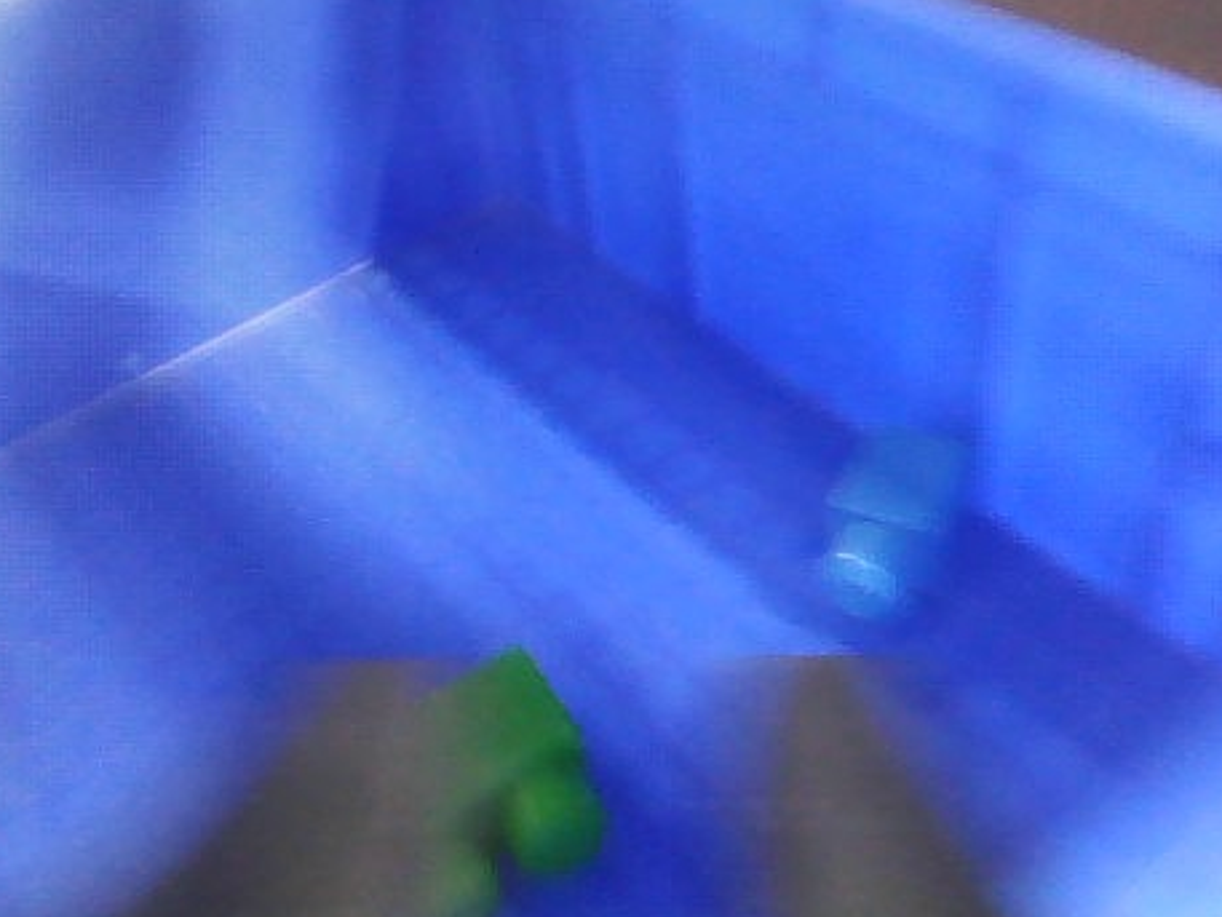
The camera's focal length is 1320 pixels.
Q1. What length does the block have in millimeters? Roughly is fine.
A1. 59 mm

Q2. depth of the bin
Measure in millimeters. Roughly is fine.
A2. 388 mm

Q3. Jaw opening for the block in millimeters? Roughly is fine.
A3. 36 mm

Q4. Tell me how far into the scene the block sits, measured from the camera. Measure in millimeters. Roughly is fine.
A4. 388 mm

